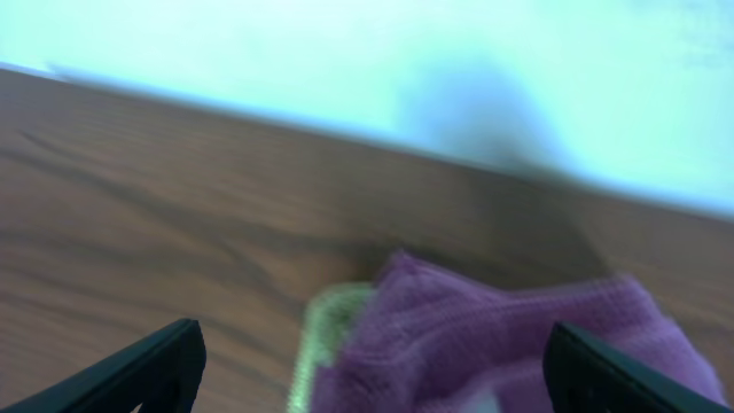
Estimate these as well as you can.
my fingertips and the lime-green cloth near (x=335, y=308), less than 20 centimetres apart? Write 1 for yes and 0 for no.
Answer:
1
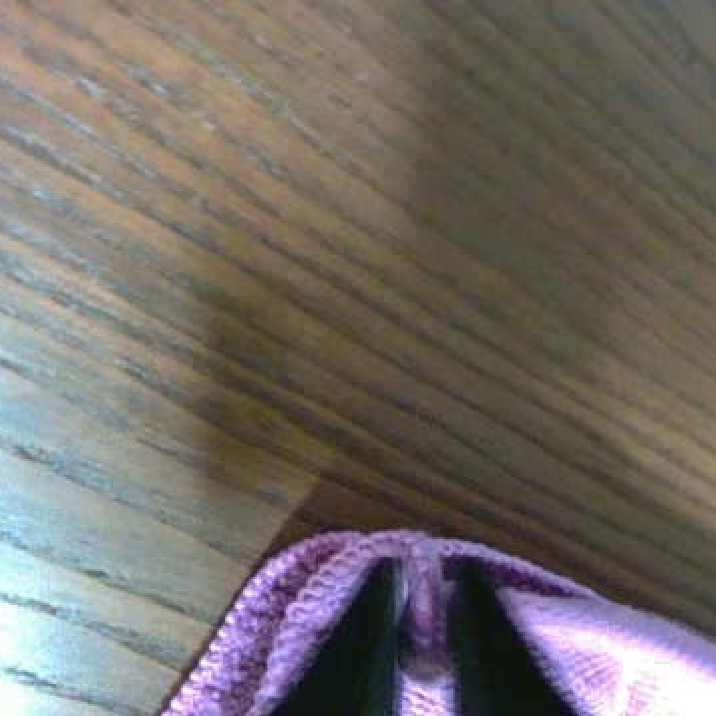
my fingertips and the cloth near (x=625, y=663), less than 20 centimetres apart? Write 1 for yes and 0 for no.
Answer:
1
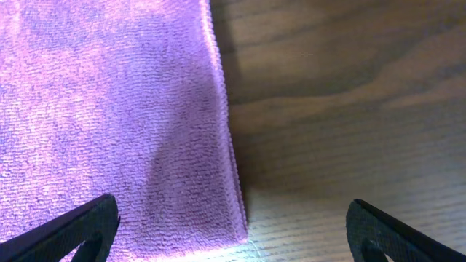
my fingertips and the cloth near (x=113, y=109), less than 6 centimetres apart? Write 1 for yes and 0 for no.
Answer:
0
